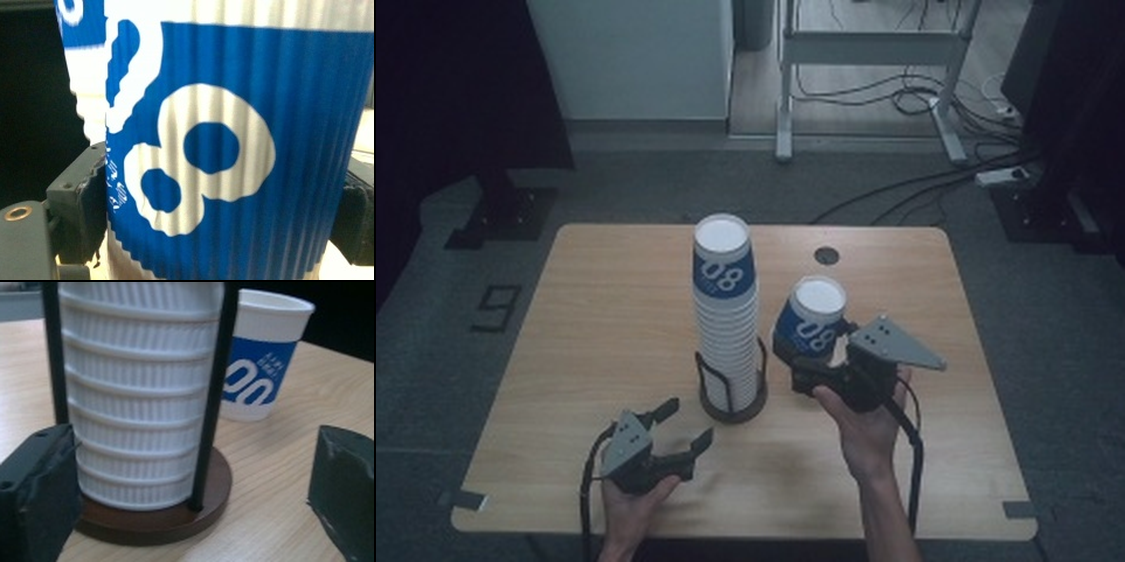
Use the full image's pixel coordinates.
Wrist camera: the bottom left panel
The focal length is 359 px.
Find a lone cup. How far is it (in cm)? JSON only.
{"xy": [264, 355], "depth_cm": 25.9}
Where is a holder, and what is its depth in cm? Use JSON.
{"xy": [154, 515], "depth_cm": 17.5}
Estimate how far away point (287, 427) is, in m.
0.291
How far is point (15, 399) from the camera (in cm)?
29.0
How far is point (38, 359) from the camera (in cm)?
36.8
